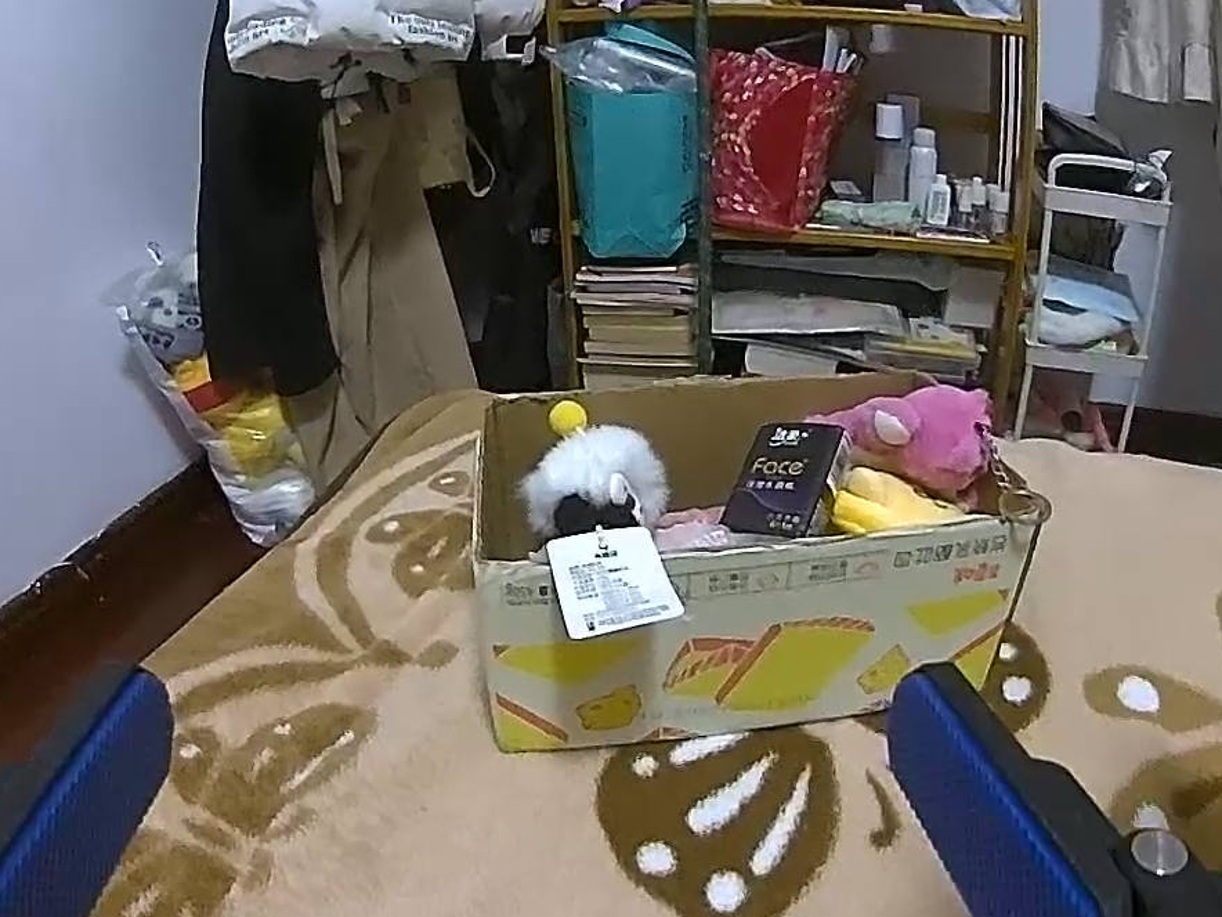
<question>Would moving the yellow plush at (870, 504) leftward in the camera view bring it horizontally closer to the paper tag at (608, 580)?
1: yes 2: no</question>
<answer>1: yes</answer>
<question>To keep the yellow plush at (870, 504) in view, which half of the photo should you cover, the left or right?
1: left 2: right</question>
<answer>1: left</answer>
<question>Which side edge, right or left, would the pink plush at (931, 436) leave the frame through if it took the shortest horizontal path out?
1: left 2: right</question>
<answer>2: right</answer>
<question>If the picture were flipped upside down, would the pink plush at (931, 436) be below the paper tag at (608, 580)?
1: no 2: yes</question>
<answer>2: yes</answer>
